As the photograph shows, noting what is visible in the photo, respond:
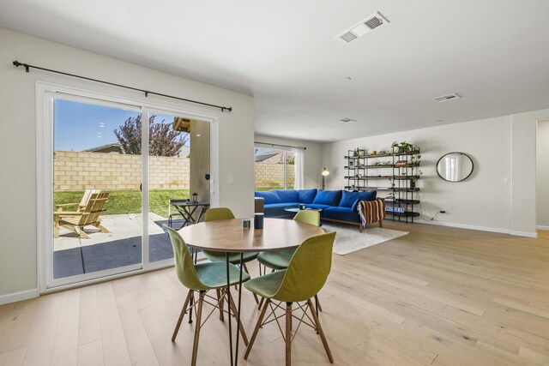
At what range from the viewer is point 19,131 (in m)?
2.25

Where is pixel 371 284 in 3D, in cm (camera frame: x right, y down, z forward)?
(106, 110, 266)

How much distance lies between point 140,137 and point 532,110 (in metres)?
6.86

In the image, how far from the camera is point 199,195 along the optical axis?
3605 mm

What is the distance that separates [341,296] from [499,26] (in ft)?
9.23

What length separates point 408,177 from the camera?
630 cm

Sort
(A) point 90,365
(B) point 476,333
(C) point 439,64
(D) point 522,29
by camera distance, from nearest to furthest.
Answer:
1. (A) point 90,365
2. (B) point 476,333
3. (D) point 522,29
4. (C) point 439,64

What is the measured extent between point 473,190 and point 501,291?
155 inches

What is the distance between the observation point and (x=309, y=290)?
4.66 ft

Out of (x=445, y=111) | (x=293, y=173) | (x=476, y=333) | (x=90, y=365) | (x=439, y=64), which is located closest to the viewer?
(x=90, y=365)

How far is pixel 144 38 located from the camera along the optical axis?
234cm

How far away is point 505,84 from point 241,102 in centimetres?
377

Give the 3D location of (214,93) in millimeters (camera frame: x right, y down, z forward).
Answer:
(-851, -1286, 3486)

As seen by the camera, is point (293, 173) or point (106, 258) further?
point (293, 173)

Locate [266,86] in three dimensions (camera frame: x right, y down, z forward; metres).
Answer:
(-0.12, -1.40, 3.53)

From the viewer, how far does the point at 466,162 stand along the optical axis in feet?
18.6

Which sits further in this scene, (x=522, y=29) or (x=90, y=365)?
(x=522, y=29)

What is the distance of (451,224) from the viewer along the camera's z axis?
5891mm

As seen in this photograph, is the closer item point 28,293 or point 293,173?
point 28,293

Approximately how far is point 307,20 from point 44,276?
3420mm

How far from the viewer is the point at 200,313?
154 cm

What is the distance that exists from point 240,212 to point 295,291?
2442 millimetres

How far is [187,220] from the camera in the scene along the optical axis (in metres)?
3.60
